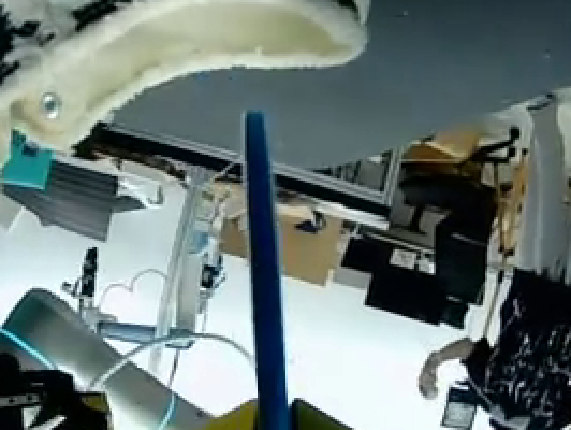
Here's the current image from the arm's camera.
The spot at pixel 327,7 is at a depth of 0.13 m.
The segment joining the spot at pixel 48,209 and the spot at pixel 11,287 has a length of 0.77 m.
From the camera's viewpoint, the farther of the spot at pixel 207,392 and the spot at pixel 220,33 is the spot at pixel 207,392.
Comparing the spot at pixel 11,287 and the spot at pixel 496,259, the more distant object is the spot at pixel 11,287.
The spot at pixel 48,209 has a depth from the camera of 2.91 m.
